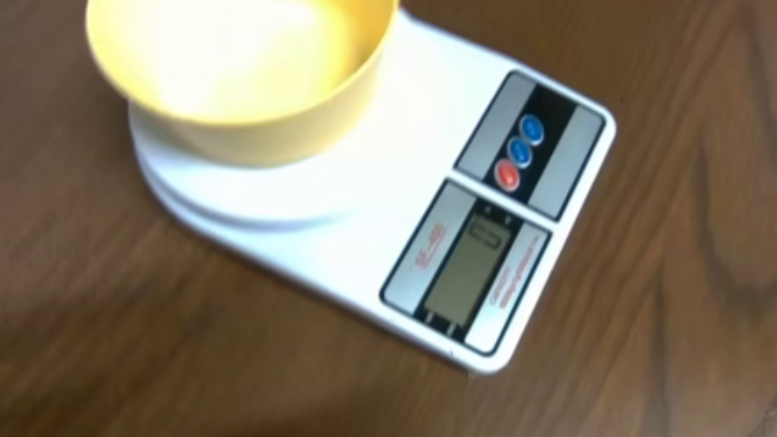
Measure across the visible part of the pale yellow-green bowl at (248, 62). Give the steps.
Real size ≈ 9.7 cm
Edge pixels: (104, 75), (376, 75)
Size in the image = 376 − 104 = 272 px
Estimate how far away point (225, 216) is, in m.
0.242
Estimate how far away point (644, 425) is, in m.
0.245
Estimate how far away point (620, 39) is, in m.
0.325
